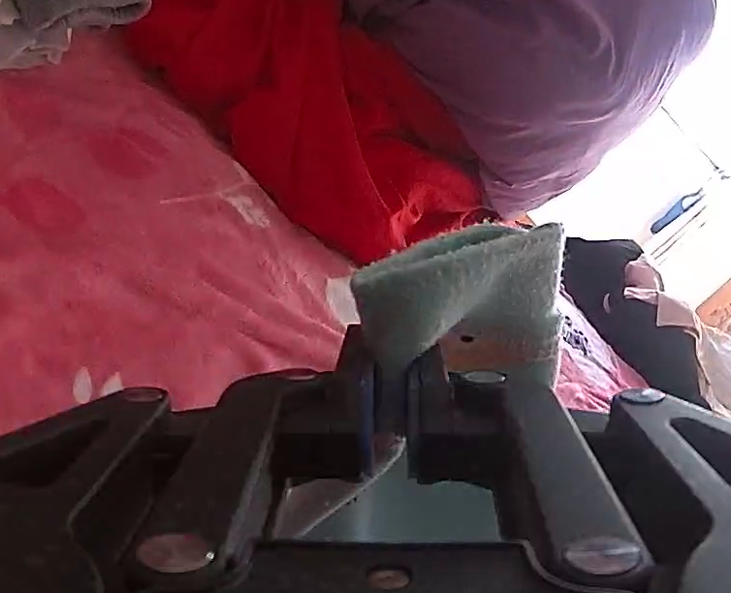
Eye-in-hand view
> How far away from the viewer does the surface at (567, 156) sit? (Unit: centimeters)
around 65.4 cm
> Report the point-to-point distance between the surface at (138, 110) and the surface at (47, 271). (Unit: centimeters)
around 19.9 cm
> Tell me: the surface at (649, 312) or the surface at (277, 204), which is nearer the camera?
the surface at (277, 204)
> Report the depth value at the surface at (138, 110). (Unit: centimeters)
around 48.9 cm
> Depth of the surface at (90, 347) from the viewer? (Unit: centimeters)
around 32.7 cm
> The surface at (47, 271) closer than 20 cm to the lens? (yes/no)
no
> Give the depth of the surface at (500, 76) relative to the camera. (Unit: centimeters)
around 58.5 cm
